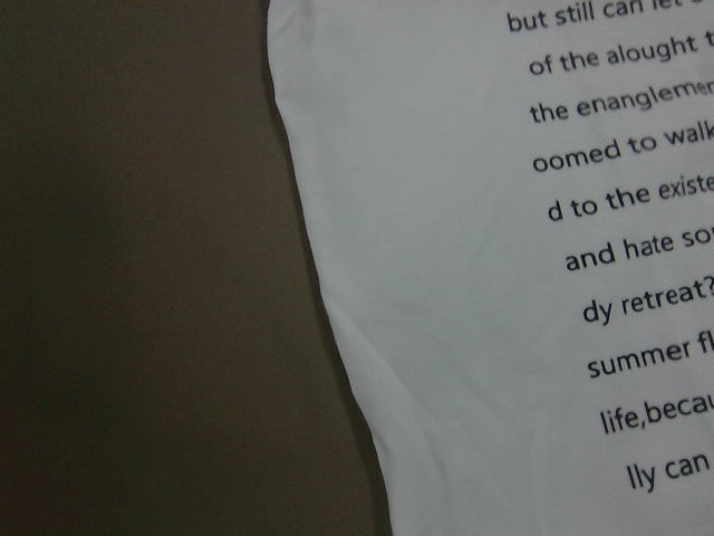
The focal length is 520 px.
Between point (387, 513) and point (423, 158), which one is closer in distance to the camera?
point (387, 513)

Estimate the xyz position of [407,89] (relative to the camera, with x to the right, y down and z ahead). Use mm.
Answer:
(21, -77, 220)

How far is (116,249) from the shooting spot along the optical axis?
20.2 centimetres

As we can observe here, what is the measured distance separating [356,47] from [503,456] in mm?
178

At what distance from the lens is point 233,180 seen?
210mm

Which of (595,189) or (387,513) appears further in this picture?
(595,189)

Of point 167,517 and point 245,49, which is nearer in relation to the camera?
point 167,517

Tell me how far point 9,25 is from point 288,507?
0.744ft

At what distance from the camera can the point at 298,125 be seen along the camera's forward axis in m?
0.214

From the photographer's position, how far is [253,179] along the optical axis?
211mm

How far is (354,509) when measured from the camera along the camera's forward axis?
0.195m

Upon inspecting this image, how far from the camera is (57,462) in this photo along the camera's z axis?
18.9cm

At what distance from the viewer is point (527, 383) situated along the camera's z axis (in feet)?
0.679

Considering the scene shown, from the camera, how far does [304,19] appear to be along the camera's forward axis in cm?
22.3

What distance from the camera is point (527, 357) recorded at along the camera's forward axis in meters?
0.209

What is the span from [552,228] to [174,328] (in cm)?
15.8

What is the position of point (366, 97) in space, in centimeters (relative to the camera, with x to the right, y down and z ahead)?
(0.4, -7.3, 21.8)

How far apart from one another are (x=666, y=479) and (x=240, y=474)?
167 mm

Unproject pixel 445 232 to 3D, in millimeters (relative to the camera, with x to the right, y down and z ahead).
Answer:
(36, -16, 212)

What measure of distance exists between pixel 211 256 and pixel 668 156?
0.197 metres

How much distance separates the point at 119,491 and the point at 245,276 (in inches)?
3.58
